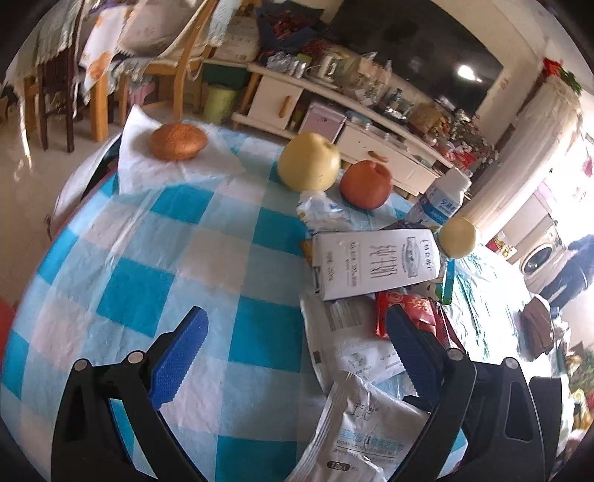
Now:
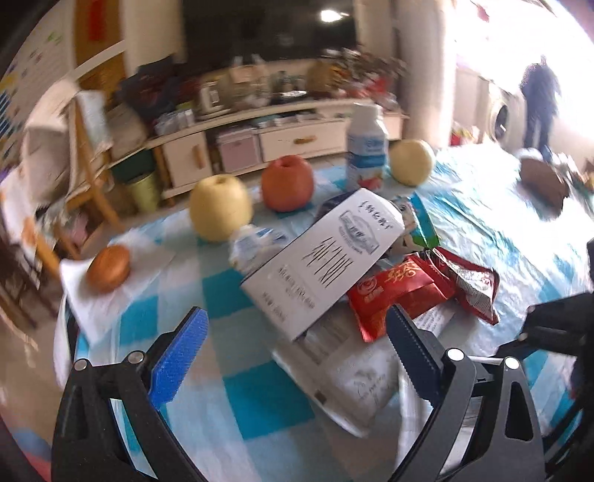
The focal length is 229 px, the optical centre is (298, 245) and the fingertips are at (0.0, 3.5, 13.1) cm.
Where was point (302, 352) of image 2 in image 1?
[324, 313]
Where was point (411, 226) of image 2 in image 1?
[440, 279]
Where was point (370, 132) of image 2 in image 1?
[450, 195]
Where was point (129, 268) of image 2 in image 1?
[196, 154]
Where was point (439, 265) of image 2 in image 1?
[440, 320]
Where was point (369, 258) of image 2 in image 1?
[406, 279]
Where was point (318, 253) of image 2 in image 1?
[381, 250]
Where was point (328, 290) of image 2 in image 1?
[371, 281]
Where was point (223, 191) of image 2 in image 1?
[327, 155]
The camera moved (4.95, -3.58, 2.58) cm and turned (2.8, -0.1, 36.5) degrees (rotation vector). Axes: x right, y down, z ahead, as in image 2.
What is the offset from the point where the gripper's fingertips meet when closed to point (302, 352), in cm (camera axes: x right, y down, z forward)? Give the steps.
Same point in image 1: (324, 313)
Lens distortion: small
With the camera's turn undone = (324, 313) rotated by (-2.8, 0.1, -36.5) degrees = (364, 295)
Shift in x = 364 - 302 = 62 px
Pixels from centre = 364 - 298 = 66 px
Depth = (focal length · move right - pixels from centre · move ahead) / shift = (229 · 4.95 - 66 · 2.58) / 62 = (1133.55 - 170.28) / 62 = 963.27 / 62 = 15.5 cm
Right of the camera ≈ 0.3 cm
Down from the camera ≈ 7.8 cm
From the fingertips = (right, down, depth) - fingertips = (0.3, 7.8, 15.5) - (0.0, 3.5, 13.1) = (0.3, 4.3, 2.4) cm
Between the fingers? no
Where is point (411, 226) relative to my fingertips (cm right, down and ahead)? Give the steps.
Same point in image 1: (440, 279)
Lens distortion: too large to triangulate
Depth ≈ 19.8 cm
Right of the camera ≈ 10.7 cm
Down from the camera ≈ -1.8 cm
From the fingertips = (right, down, depth) - fingertips = (10.7, -1.8, 19.8) - (0.0, 3.5, 13.1) = (10.7, -5.3, 6.7) cm
Between the fingers? no
